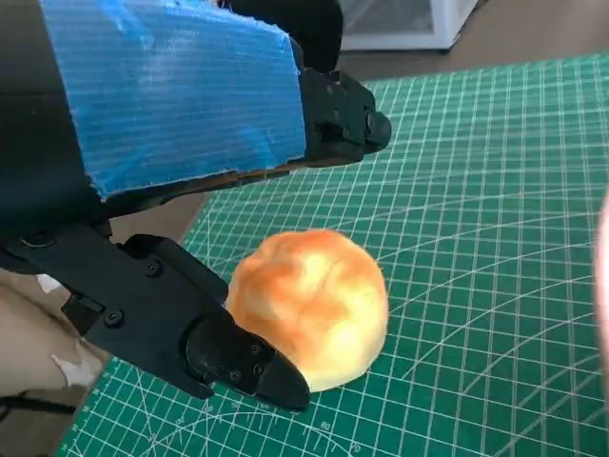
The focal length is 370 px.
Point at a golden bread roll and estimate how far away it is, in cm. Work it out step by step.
Pixel: (309, 292)
Edge pixels: (259, 249), (376, 355)
Size in pixels = √((376 - 259)² + (355 - 249)²) = 158 px
Physical size ≈ 7.1 cm
Distance from the camera = focal length × physical size / size in pixels = 370 × 7.1 / 158 = 16.6 cm
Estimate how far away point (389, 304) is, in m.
0.189
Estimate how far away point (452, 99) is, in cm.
27.0
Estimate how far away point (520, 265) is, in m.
0.179
